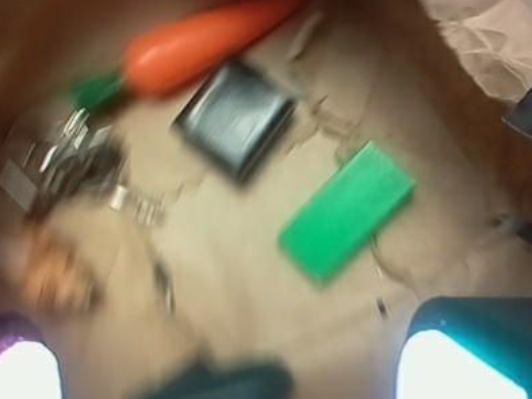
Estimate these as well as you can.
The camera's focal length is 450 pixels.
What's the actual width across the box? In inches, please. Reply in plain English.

Something like 1.8 inches.

